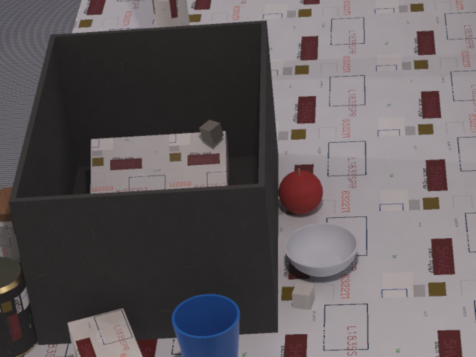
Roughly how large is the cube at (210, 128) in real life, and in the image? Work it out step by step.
Real size ≈ 3.1 cm
Endpoints: (208, 121), (215, 142)
Apparent size = √((215 − 208)² + (142 − 121)²) = 22 px
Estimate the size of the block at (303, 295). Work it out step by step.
Real size ≈ 3.2 cm
Endpoints: (302, 309), (304, 283)
Apparent size = √((304 − 302)² + (309 − 283)²) = 26 px
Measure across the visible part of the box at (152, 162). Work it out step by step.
Real size ≈ 19.0 cm
Endpoints: (91, 166), (227, 158)
Apparent size = √((227 − 91)² + (166 − 158)²) = 136 px
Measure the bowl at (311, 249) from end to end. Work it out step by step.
Real size ≈ 9.3 cm
Endpoints: (285, 249), (357, 249)
Apparent size = 357 − 285 = 72 px
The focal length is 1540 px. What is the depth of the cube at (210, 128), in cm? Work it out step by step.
Depth = focal length × real size / apparent size = 1540 × 3.1 / 22 = 217.0 cm
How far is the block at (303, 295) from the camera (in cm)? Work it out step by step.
Depth = focal length × real size / apparent size = 1540 × 3.2 / 26 = 189.5 cm
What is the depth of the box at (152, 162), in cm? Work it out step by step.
Depth = focal length × real size / apparent size = 1540 × 19.0 / 136 = 215.1 cm
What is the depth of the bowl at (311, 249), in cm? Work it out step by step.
Depth = focal length × real size / apparent size = 1540 × 9.3 / 72 = 198.9 cm
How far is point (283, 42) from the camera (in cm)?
250.2
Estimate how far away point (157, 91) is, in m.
2.169
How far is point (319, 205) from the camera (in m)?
2.118
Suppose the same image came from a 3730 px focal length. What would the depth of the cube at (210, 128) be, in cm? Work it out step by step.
Depth = focal length × real size / apparent size = 3730 × 3.1 / 22 = 525.6 cm
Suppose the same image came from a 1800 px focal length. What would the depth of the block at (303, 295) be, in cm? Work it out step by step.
Depth = focal length × real size / apparent size = 1800 × 3.2 / 26 = 221.5 cm
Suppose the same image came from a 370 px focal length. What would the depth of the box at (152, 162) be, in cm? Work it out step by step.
Depth = focal length × real size / apparent size = 370 × 19.0 / 136 = 51.7 cm
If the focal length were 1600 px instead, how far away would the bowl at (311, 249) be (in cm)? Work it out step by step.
Depth = focal length × real size / apparent size = 1600 × 9.3 / 72 = 206.7 cm
